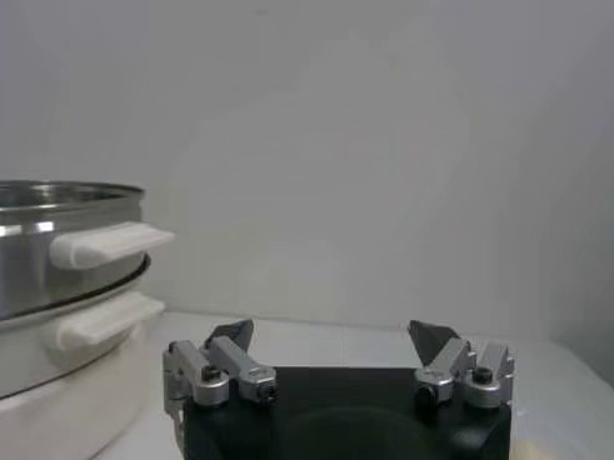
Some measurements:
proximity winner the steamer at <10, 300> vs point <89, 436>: The steamer at <10, 300>
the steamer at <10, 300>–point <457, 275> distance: 51cm
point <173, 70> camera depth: 61cm
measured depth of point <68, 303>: 29cm
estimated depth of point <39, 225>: 26cm
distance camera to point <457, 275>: 58cm
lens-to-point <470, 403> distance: 15cm
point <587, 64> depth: 49cm
